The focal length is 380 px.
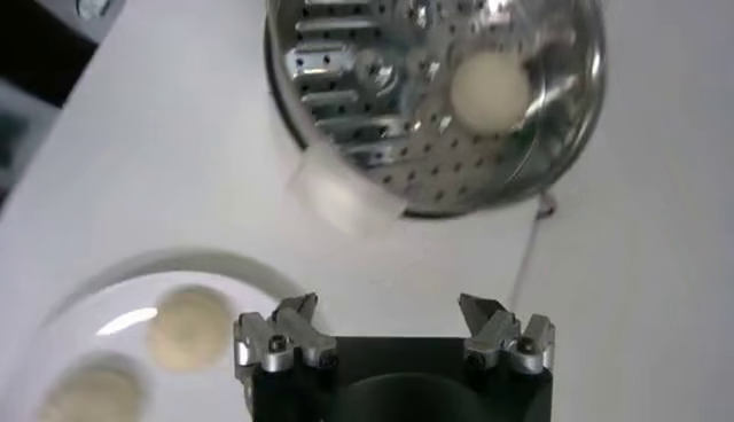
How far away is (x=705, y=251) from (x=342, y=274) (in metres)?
0.602

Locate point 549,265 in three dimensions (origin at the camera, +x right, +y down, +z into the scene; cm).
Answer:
(25.4, 7.5, 53.1)

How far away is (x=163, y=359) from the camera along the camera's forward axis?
39.7cm

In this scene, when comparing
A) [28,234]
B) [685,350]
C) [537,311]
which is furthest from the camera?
[685,350]

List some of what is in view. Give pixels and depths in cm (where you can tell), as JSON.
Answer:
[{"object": "plate", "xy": [124, 349], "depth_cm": 38.6}, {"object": "steamer", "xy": [344, 79]}]

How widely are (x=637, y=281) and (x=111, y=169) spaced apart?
0.725 meters

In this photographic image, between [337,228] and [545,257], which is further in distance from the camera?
[545,257]

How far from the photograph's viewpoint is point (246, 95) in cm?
45.4

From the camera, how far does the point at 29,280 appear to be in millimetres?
381

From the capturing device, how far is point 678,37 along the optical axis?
2.112ft

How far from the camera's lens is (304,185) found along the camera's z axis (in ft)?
1.481

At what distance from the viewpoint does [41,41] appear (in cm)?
70.5

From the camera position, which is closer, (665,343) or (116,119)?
(116,119)

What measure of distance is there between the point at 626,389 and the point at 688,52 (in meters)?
0.574

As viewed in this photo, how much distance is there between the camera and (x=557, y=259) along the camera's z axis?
535 millimetres

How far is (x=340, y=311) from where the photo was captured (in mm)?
452

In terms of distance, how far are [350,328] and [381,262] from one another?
0.290 feet

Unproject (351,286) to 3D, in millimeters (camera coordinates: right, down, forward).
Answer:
(-24, 90, 459)
